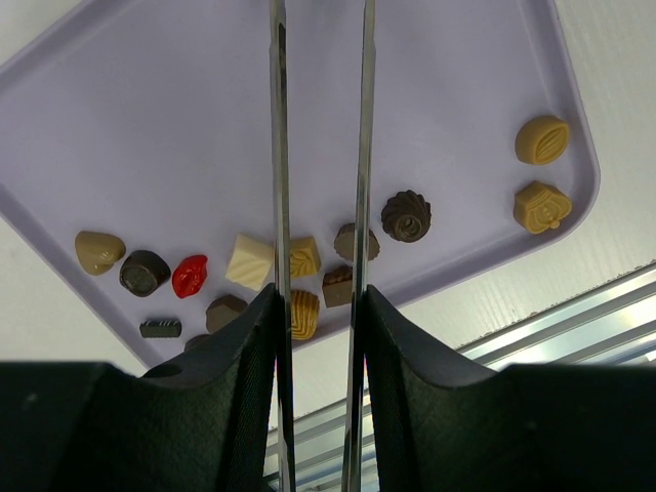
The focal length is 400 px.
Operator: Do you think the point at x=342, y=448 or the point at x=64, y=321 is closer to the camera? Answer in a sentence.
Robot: Comparing the point at x=342, y=448 with the point at x=64, y=321, the nearer to the camera is the point at x=64, y=321.
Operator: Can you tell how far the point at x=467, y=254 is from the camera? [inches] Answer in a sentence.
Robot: The camera is separated from the point at x=467, y=254 by 9.5 in.
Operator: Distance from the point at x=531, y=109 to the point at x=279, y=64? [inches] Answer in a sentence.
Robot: The straight-line distance between the point at x=279, y=64 and the point at x=531, y=109 is 5.1 in.
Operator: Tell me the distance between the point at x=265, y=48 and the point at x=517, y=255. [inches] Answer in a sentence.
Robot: Between the point at x=265, y=48 and the point at x=517, y=255, the distance is 6.9 in.
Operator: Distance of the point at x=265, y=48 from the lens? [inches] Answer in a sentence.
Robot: The estimated depth of the point at x=265, y=48 from the camera is 7.8 in.
